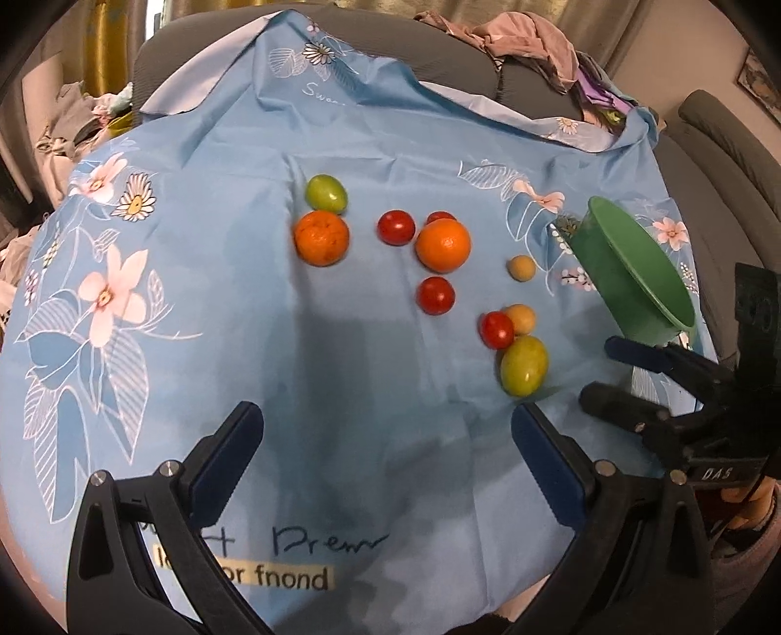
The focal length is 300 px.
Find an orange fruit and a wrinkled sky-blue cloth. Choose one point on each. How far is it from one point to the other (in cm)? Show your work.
Orange fruit: pixel (443, 245), depth ≈ 22.5 cm
Wrinkled sky-blue cloth: pixel (386, 505), depth ≈ 12.4 cm
Difference in the image plane ≈ 15.2 cm
Depth difference = 22.5 − 12.4 = 10.1 cm
Distance = √(difference in the image plane² + depth difference²) = √(15.2² + 10.1²) = 18.2 cm
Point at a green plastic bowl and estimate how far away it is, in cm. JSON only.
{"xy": [635, 279], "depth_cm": 20.6}
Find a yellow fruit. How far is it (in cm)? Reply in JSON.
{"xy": [522, 314], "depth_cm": 22.4}
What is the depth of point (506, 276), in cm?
27.2
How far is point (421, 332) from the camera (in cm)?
21.4
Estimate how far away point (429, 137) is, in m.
0.403
